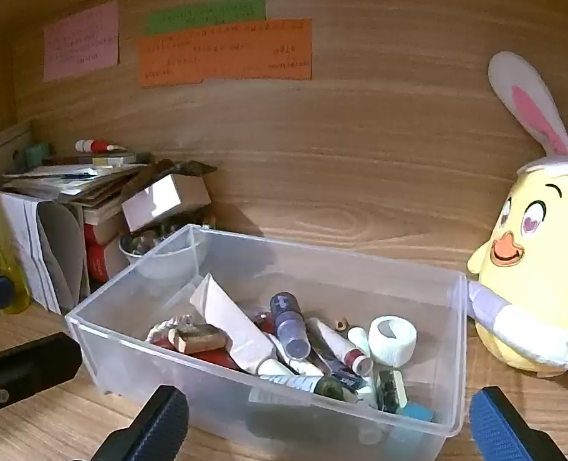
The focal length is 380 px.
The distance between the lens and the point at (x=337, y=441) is 18.2 cm.
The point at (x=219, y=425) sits 22.3 cm from the camera.
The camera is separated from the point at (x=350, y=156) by 38.5 cm.
